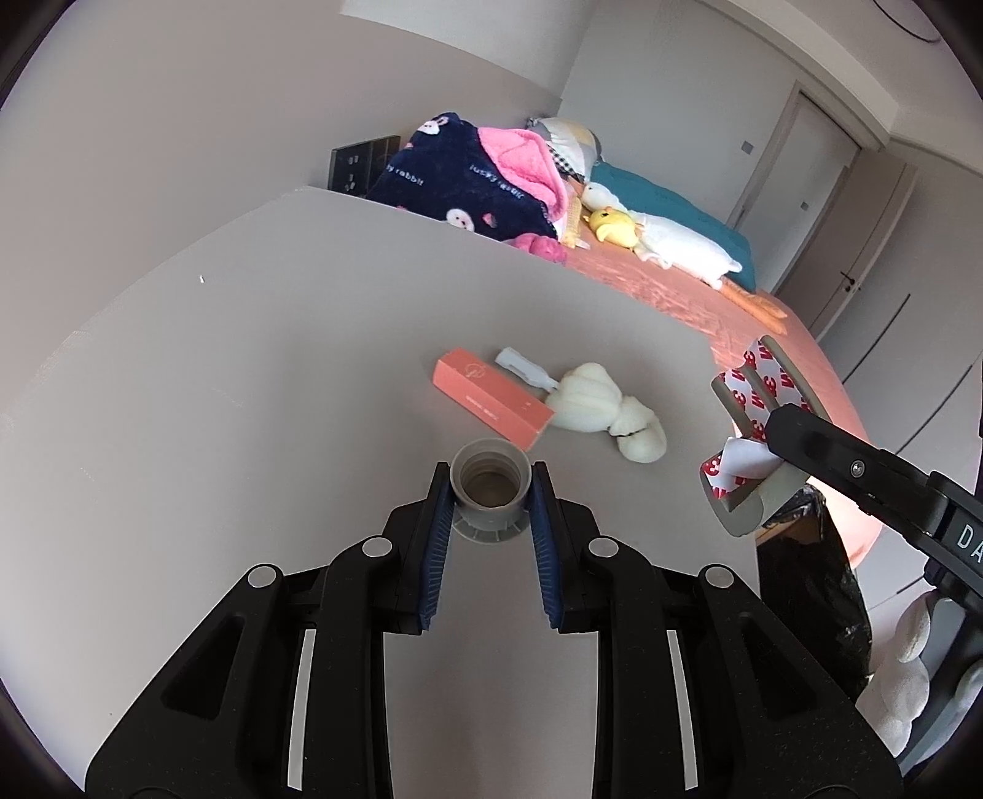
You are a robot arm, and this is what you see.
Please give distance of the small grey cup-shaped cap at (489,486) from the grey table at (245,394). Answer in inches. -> 5.5
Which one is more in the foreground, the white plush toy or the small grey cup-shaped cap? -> small grey cup-shaped cap
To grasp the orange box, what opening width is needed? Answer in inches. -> 1.1
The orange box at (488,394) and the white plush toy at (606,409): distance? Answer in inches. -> 2.6
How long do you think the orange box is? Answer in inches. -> 2.6
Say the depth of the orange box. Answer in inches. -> 7.5
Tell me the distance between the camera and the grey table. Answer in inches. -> 6.6
